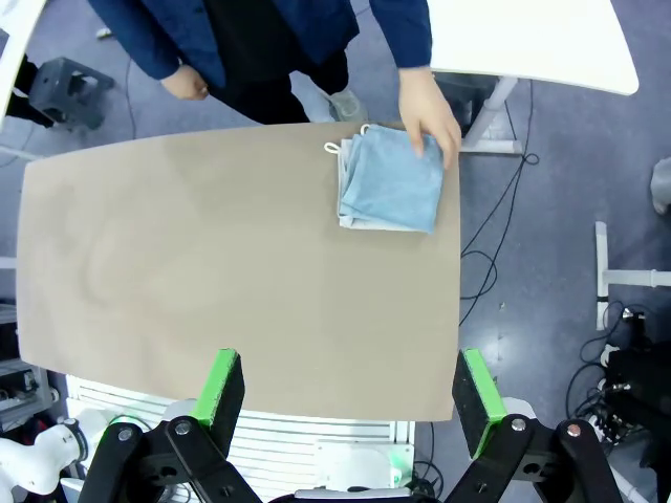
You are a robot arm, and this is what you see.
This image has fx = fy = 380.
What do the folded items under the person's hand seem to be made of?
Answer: Soft cloth
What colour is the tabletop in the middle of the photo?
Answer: Tan or light brown
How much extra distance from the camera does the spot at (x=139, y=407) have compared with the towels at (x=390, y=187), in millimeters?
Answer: Looks like 224mm.
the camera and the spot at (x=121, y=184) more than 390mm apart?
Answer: Yes
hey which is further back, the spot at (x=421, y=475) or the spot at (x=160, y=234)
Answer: Farther: the spot at (x=421, y=475)
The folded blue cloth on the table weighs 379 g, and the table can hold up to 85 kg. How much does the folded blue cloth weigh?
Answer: The folded blue cloth weighs 379 g.
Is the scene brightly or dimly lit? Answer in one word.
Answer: Brightly
